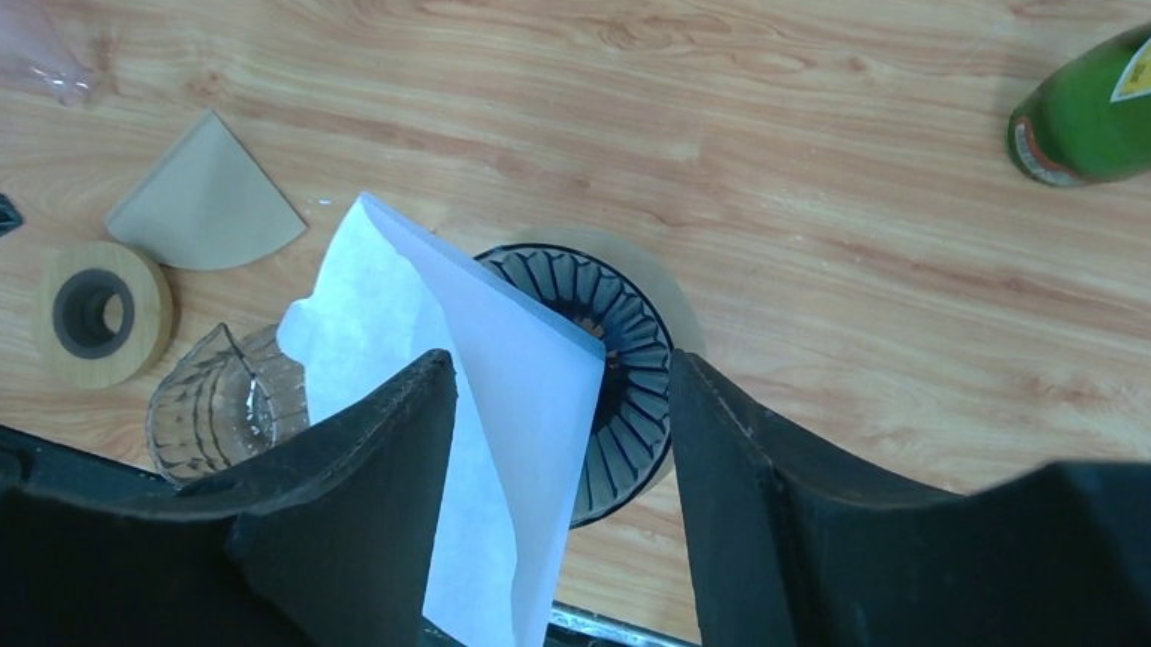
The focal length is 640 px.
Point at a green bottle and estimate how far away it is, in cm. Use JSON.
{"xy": [1105, 115], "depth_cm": 29.3}
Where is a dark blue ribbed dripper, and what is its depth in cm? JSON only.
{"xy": [628, 380], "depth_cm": 24.1}
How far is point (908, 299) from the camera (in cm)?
38.2
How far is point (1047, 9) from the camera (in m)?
0.378
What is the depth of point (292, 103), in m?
0.442
